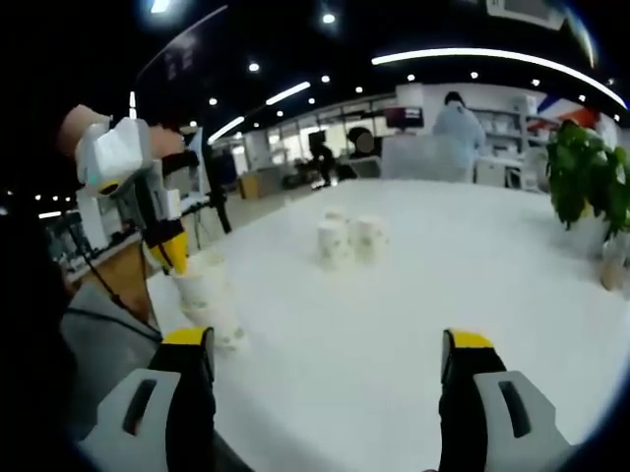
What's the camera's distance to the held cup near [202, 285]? Seen from the camera, the held cup near [202, 285] lies at a depth of 0.177 m.
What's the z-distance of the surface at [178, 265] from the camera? The image puts the surface at [178, 265] at a depth of 0.192 m.
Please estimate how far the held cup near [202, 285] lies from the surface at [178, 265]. The 3D distance between the held cup near [202, 285] and the surface at [178, 265] comes to 0.050 m.
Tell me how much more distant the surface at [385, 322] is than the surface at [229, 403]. With the surface at [229, 403] set to zero depth, the surface at [385, 322] sits at 0.092 m.
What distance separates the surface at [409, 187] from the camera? In camera coordinates, the surface at [409, 187] has a depth of 0.904 m.
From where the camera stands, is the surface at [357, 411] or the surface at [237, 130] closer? Between the surface at [357, 411] and the surface at [237, 130], the one that comes first in depth is the surface at [357, 411].
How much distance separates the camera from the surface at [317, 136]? Along the camera's viewing axis, the surface at [317, 136] is 4.552 m out.
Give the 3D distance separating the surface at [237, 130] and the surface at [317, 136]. In the real scene, the surface at [237, 130] and the surface at [317, 136] are separated by 2.278 m, point to point.
